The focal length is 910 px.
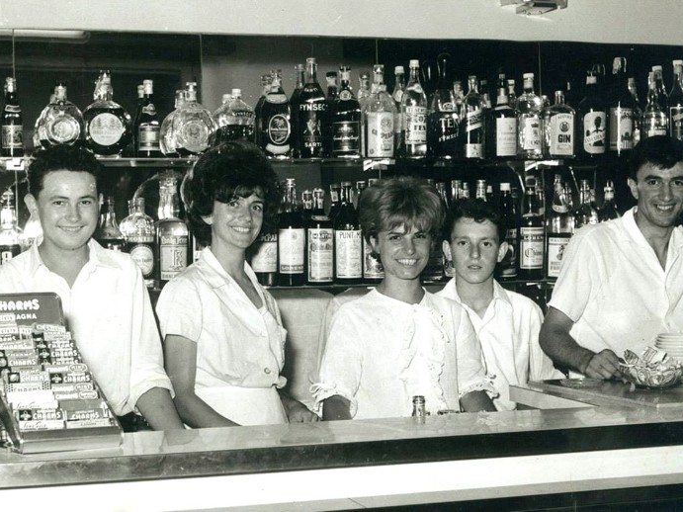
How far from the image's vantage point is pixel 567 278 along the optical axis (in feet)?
9.77

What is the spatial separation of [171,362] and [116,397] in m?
0.21

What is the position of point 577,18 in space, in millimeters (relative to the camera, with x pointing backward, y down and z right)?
(-3853, -1001, 995)

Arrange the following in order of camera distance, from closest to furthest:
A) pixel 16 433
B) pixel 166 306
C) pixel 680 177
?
pixel 16 433 → pixel 166 306 → pixel 680 177

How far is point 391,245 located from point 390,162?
93cm

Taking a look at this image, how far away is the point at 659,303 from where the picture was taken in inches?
119

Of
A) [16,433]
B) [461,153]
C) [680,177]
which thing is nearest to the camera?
[16,433]

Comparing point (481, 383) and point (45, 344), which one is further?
point (481, 383)

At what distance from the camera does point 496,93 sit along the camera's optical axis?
12.2 feet

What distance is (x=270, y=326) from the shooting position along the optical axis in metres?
2.48

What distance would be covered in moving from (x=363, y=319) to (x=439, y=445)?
821 mm

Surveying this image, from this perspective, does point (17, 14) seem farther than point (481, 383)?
Yes

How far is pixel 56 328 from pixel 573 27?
289 centimetres

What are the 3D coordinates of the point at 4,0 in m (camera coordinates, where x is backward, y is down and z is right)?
(-3.15, -0.89, -1.17)

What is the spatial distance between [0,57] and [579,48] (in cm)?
230

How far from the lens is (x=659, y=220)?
115 inches

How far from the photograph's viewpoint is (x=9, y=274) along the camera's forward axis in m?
2.31

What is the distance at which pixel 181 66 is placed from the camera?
131 inches

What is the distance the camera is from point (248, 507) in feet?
4.84

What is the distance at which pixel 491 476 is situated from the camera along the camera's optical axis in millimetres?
1597

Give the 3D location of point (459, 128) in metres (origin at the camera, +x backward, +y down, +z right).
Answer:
(-3.49, -0.49, 0.45)

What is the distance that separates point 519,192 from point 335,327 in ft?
5.09

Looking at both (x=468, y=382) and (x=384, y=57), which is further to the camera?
(x=384, y=57)
